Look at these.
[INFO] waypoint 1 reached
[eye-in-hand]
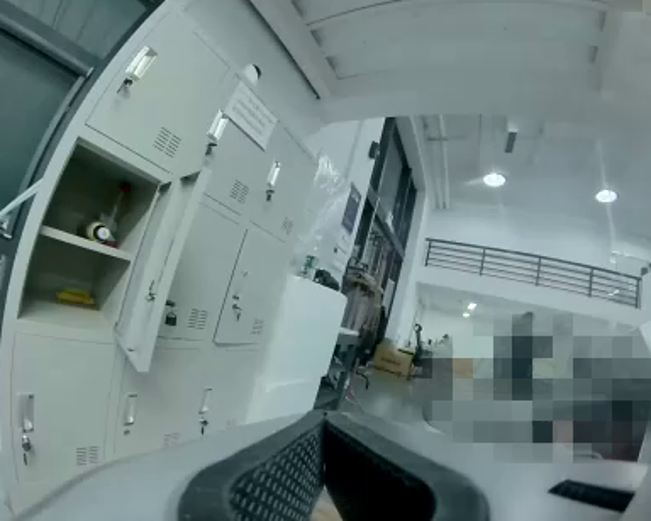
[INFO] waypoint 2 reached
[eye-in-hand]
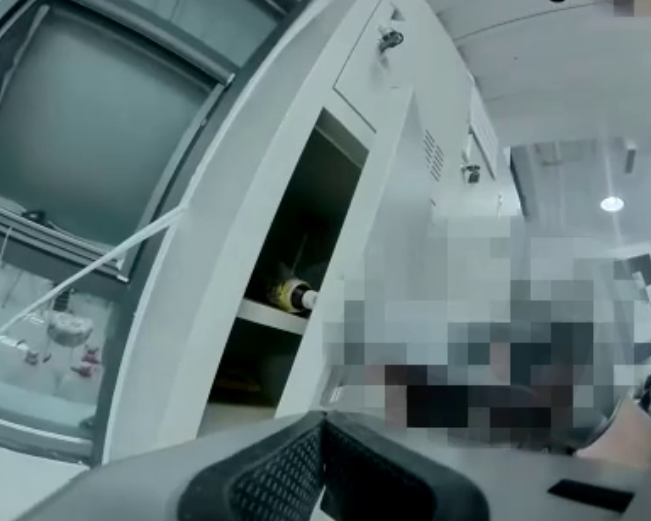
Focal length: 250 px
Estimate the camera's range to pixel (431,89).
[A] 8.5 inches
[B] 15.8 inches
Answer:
B
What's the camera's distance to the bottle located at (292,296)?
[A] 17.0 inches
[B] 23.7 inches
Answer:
A
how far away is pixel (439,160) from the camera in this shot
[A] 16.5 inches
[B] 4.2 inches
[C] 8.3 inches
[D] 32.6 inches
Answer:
A
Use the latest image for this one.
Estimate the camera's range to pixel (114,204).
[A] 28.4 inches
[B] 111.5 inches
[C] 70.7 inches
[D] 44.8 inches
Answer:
A
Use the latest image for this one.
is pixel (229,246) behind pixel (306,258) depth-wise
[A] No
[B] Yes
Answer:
A
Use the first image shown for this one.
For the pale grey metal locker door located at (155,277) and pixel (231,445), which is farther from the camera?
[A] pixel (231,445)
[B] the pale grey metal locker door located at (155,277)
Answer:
B
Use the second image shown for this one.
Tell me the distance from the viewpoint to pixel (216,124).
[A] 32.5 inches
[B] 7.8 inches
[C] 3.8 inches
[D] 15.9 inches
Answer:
A
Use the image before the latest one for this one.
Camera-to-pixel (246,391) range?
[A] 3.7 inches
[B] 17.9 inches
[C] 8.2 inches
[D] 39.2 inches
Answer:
D
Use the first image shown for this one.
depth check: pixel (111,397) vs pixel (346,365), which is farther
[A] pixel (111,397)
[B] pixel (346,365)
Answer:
B
